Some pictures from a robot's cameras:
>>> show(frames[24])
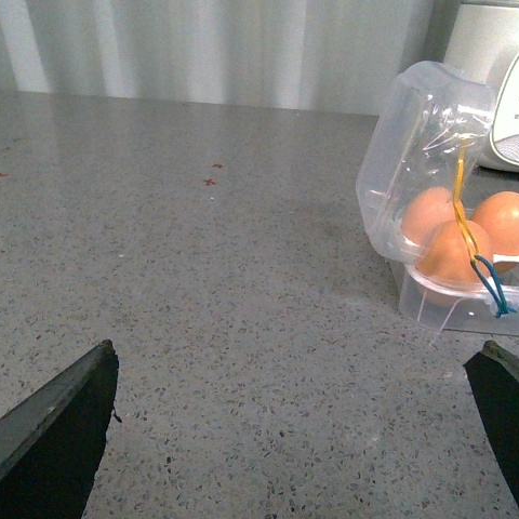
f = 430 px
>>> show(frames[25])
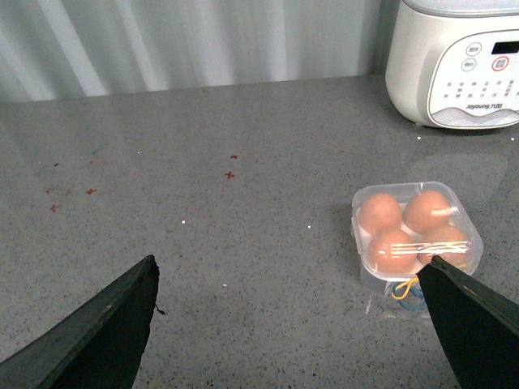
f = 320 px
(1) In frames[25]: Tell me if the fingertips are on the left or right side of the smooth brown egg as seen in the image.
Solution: left
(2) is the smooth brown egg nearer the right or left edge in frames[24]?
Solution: right
